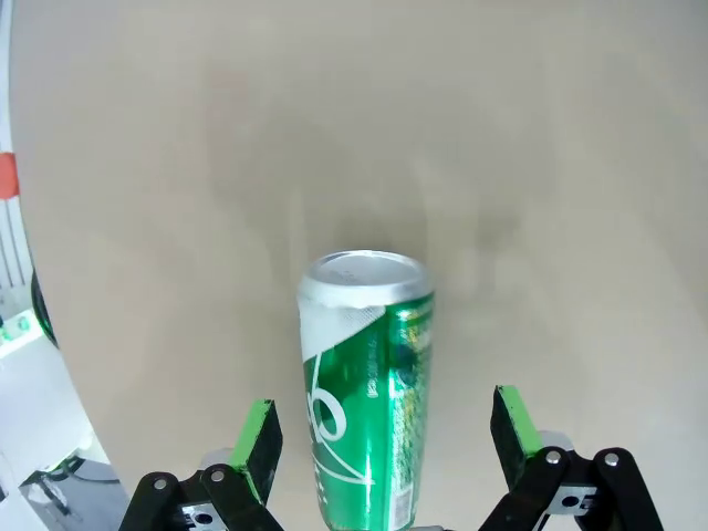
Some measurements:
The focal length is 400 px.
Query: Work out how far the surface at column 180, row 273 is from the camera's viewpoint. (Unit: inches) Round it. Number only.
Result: 7
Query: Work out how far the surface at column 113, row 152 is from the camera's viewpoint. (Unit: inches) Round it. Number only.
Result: 6
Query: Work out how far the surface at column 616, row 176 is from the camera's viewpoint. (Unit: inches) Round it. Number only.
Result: 5
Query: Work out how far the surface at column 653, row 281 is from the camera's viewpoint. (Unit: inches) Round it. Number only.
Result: 6
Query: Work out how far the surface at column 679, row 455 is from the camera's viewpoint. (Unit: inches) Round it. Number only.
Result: 7
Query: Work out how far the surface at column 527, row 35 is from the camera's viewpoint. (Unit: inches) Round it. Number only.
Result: 5
